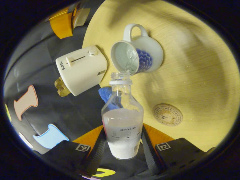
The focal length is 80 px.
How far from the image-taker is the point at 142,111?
100 millimetres

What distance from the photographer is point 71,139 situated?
12.27 inches

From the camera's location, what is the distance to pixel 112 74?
0.326 feet

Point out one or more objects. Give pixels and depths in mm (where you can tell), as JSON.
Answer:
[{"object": "clear water bottle", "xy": [122, 117]}, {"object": "round cork coaster", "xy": [168, 114], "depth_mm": 197}, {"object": "open white teapot", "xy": [147, 53]}, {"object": "pale lid", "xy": [81, 16]}]

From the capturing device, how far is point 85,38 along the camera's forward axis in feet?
1.02

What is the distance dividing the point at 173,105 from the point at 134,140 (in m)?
0.15

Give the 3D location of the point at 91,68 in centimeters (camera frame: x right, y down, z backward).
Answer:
(-10.5, -9.1, -26.9)

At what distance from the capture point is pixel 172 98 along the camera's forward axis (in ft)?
0.55

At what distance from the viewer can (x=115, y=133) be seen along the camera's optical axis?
87mm

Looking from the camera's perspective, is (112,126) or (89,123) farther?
(89,123)

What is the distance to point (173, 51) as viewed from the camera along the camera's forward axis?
0.11m

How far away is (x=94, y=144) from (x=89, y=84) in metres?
0.33

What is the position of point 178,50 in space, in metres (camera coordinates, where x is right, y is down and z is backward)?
(0.108, -0.086, -0.102)

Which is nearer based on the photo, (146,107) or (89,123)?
(146,107)

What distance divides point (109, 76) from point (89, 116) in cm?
26.8

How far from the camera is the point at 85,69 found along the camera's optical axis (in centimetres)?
25.8

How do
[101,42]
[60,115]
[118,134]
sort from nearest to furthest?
[118,134] → [101,42] → [60,115]

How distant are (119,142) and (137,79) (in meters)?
0.19
